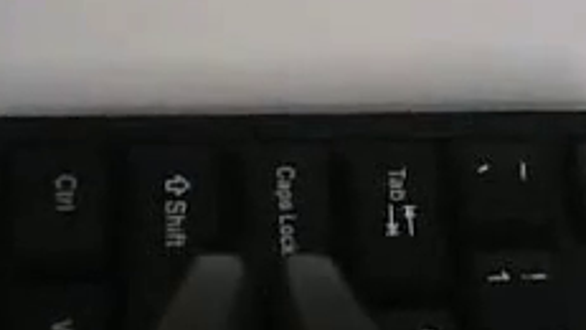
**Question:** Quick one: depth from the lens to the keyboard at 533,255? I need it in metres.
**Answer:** 0.209 metres

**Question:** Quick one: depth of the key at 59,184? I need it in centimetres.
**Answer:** 20.9 centimetres

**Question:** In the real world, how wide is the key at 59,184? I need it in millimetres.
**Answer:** 15 millimetres

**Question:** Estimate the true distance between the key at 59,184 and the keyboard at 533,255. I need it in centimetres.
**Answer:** 8.0 centimetres

